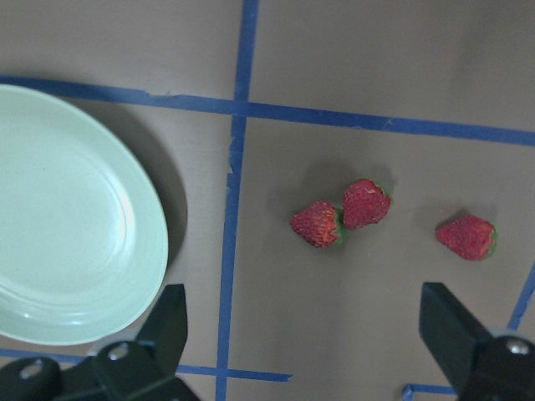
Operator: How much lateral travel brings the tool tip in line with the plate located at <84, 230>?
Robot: 154 millimetres to the left
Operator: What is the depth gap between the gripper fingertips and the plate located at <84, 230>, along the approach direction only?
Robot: 127 millimetres
